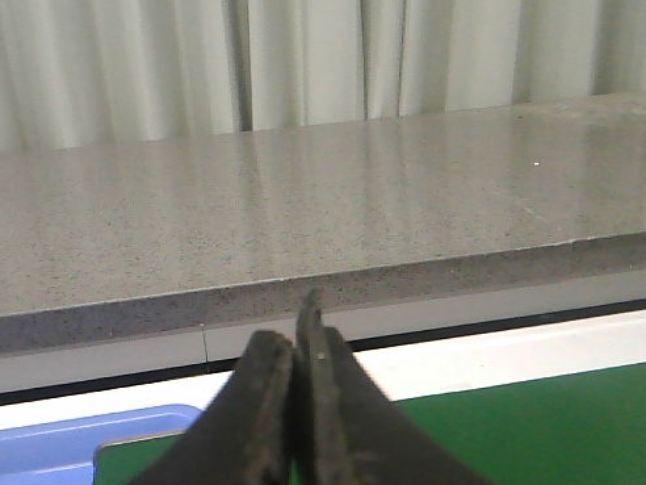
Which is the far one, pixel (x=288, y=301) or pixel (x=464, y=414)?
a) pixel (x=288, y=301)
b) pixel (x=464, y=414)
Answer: a)
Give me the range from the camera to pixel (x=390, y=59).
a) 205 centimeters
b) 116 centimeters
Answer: b)
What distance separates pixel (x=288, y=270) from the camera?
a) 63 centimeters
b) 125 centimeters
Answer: a)
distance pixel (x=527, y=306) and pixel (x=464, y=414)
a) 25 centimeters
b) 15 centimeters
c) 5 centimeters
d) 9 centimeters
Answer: a)
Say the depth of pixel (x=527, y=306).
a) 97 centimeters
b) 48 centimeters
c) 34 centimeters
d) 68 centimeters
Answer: d)
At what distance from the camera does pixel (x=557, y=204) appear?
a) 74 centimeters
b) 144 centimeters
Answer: a)
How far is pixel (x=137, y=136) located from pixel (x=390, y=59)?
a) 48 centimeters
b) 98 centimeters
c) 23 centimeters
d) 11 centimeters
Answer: a)
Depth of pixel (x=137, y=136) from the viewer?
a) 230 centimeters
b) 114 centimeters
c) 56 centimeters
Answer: b)
